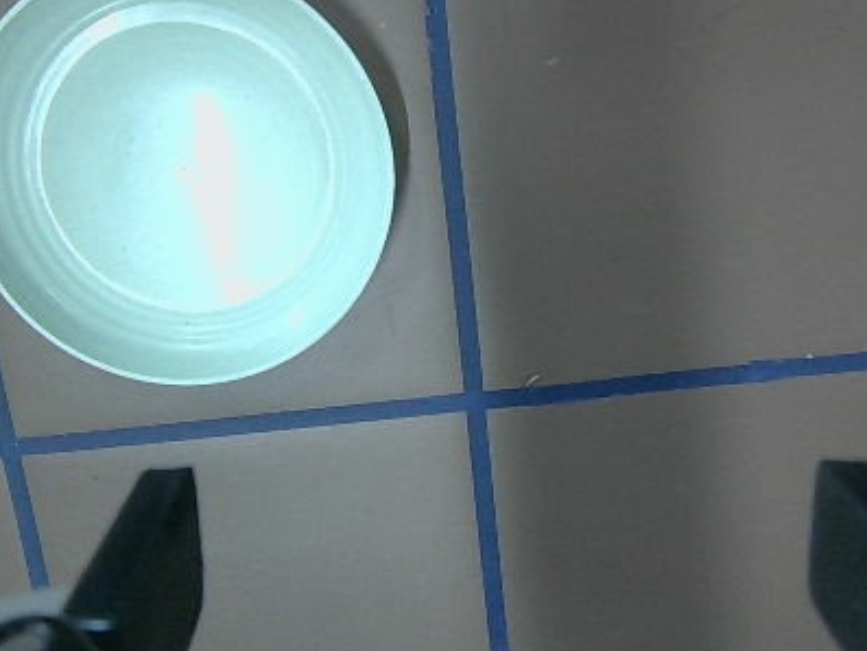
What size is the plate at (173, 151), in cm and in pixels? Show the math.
True size ~ 19.7 cm
Edge pixels: (13, 8), (331, 326)
Apparent size = sqrt((331 - 13)**2 + (326 - 8)**2) = 450 px
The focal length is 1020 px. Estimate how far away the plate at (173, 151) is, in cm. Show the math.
Depth = focal length * true size / apparent size = 1020 * 19.7 / 450 = 44.7 cm
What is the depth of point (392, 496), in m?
0.526
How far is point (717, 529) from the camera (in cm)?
53.0
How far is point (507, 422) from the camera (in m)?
0.514
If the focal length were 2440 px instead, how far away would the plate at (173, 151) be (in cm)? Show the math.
Depth = focal length * true size / apparent size = 2440 * 19.7 / 450 = 106.8 cm
